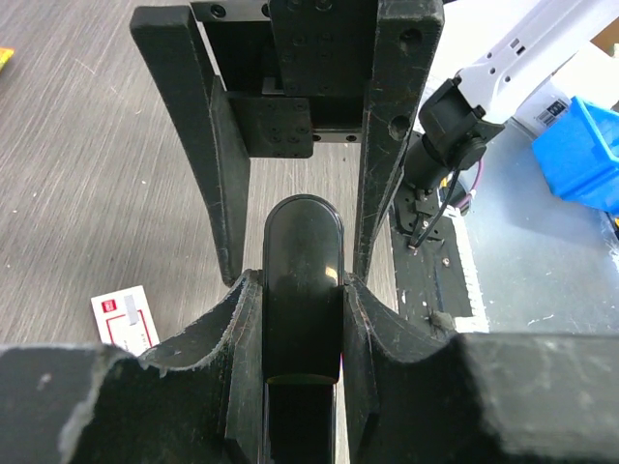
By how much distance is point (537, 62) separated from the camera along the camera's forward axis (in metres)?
0.358

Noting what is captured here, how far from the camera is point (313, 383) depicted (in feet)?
0.412

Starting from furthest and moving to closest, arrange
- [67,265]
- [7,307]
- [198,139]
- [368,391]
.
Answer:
1. [67,265]
2. [7,307]
3. [198,139]
4. [368,391]

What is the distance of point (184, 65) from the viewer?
14.0 cm

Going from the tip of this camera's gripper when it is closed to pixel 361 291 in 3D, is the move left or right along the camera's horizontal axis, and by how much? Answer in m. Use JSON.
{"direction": "right", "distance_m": 0.019}

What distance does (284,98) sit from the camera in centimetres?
17.7

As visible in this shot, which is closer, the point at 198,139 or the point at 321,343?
the point at 321,343

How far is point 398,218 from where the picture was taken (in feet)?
1.607

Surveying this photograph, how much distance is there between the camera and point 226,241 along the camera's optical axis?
0.175m

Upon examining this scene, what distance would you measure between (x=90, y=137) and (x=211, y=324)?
0.369 m

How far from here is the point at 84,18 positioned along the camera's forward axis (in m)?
0.457

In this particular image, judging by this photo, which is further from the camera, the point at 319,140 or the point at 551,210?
the point at 551,210

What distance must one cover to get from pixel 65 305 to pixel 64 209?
0.298ft

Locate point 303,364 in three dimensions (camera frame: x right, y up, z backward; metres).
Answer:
(-0.002, -0.042, -0.123)

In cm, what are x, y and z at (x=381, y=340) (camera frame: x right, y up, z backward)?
(1.5, -2.2, -7.7)

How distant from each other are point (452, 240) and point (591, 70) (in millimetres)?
467

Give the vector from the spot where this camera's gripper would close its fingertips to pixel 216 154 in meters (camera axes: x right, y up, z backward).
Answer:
(-0.036, 0.052, -0.011)

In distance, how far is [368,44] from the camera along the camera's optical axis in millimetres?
147

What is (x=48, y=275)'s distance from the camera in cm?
30.2

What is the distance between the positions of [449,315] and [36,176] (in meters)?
0.440

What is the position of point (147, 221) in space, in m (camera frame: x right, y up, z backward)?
(-0.154, 0.012, -0.359)

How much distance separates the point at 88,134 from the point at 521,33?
440 millimetres

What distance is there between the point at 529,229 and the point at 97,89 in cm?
63.1

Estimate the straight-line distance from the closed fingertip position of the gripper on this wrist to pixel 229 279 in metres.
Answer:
0.048

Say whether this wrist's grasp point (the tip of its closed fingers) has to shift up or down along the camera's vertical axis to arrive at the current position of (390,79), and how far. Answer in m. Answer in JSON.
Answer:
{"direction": "up", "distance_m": 0.075}

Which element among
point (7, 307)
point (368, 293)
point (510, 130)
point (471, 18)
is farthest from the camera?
point (510, 130)

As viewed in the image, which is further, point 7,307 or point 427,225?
point 427,225
